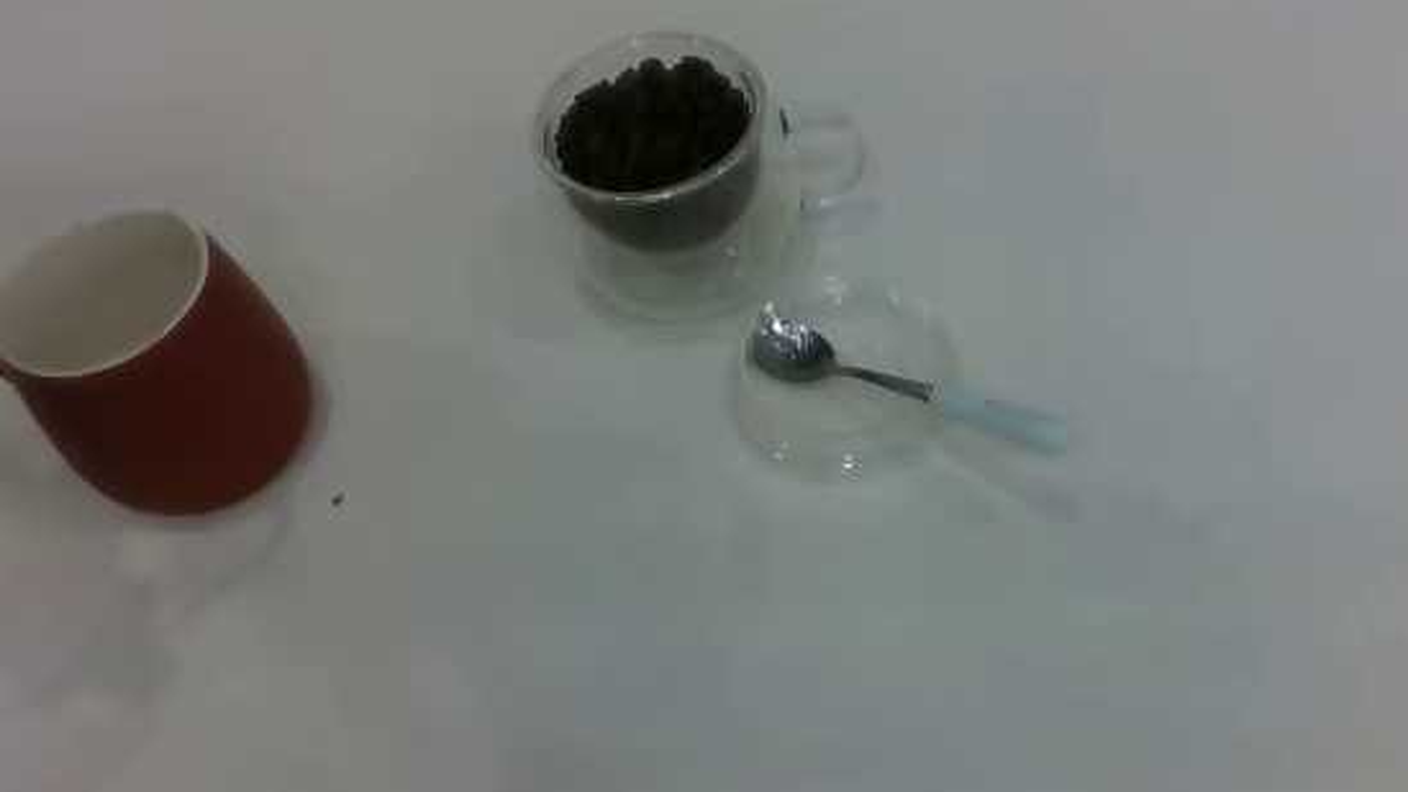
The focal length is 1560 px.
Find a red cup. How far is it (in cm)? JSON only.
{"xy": [157, 367], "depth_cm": 53.1}
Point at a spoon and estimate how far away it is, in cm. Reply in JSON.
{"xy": [788, 349], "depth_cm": 59.2}
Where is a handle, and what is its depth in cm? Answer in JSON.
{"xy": [1029, 426], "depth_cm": 54.7}
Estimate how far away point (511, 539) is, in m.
0.564
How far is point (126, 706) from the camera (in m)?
0.546
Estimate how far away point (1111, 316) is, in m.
0.586
